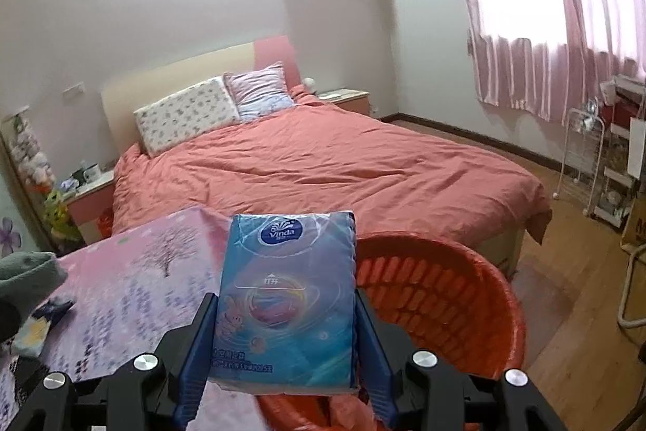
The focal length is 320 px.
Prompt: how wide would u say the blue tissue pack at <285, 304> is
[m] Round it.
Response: 0.05 m, roughly.

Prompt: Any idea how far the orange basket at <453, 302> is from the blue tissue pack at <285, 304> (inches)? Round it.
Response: Straight line: 13 in.

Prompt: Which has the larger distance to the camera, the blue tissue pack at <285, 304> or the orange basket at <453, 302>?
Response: The orange basket is the more distant one.

